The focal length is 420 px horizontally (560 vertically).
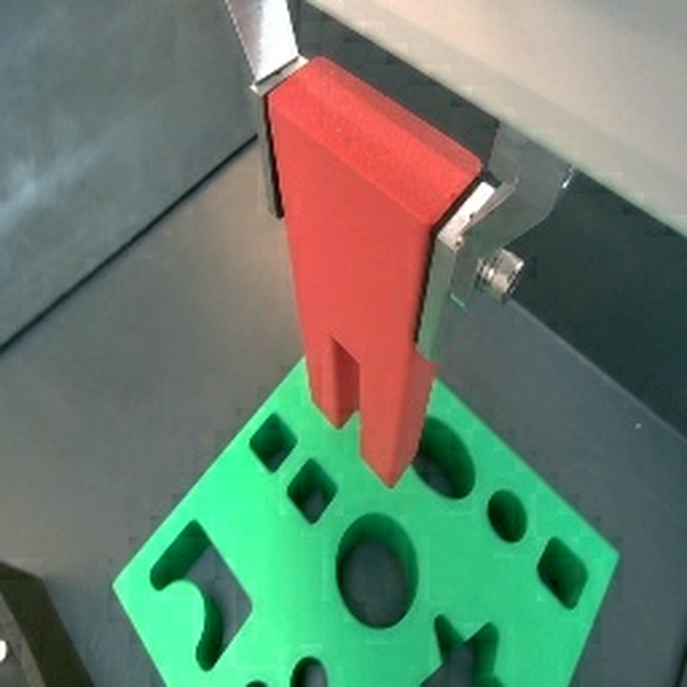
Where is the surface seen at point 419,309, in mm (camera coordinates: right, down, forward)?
(25, -8, 127)

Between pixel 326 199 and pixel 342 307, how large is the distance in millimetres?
37

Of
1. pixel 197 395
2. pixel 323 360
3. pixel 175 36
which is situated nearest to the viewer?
pixel 323 360

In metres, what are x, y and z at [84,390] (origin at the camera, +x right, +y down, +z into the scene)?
(-0.225, 0.032, 0.371)

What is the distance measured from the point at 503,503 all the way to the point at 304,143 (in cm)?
24.6

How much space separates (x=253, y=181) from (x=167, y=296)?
0.145 meters

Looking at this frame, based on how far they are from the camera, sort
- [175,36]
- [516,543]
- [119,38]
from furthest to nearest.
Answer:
[175,36] > [119,38] > [516,543]

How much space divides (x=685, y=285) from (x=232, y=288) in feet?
1.245

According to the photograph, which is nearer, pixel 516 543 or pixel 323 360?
pixel 323 360

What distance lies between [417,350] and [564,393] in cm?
29.4

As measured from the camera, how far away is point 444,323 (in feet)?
0.402

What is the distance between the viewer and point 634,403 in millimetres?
363

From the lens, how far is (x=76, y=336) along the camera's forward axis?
395 mm

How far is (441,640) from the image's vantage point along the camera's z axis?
0.878 feet

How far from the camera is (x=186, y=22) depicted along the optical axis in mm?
467

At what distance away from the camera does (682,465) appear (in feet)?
1.115

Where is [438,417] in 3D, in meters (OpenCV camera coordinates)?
(0.075, 0.041, 0.305)

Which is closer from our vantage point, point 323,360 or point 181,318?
point 323,360

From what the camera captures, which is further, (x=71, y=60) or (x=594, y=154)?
(x=71, y=60)

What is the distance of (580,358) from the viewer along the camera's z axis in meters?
0.383

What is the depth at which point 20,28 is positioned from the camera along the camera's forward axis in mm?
393

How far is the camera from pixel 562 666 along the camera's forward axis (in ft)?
0.788

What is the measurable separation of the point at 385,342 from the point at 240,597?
0.220m
